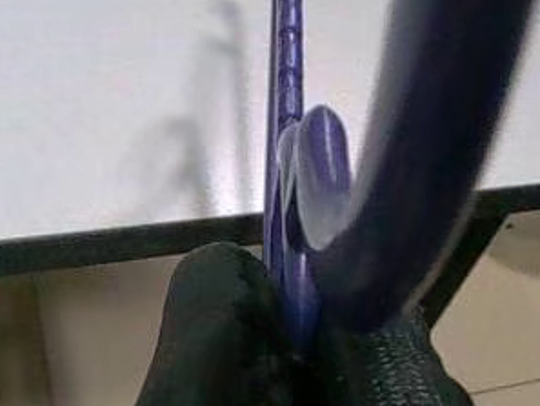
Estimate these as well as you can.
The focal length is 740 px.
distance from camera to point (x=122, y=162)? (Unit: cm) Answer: ~24.8 cm
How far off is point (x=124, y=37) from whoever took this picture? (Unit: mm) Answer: ~300 mm
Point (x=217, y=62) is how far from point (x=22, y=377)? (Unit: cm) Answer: ~76.6 cm
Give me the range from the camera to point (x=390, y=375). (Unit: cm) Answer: ~6.5 cm
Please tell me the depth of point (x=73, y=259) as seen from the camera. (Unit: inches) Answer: ~9.0 in
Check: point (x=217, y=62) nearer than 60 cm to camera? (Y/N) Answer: Y
